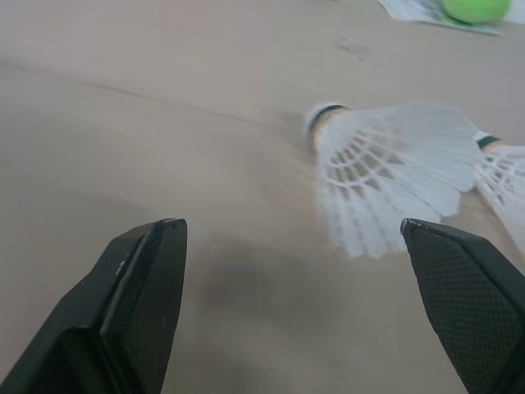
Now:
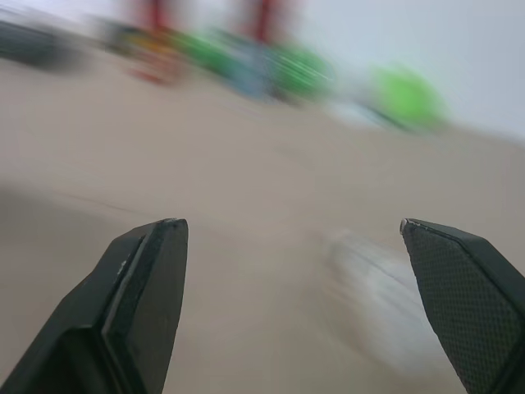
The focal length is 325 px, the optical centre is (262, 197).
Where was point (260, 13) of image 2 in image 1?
out of view
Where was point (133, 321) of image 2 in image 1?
on the gripper
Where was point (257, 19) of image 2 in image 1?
out of view
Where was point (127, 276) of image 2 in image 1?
on the gripper
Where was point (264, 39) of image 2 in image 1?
out of view
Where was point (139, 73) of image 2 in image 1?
out of view
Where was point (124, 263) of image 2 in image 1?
on the gripper
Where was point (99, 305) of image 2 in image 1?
on the gripper
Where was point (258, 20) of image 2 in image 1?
out of view
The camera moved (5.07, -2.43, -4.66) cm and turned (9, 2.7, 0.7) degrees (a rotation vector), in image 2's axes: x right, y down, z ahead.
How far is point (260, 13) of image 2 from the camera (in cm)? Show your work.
In image 1: out of view, so can't triangulate
Depth by eye ≈ 42.6 cm
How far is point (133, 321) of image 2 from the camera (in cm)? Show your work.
In image 1: it moves with the camera, so can't triangulate
Depth by eye ≈ 5.8 cm
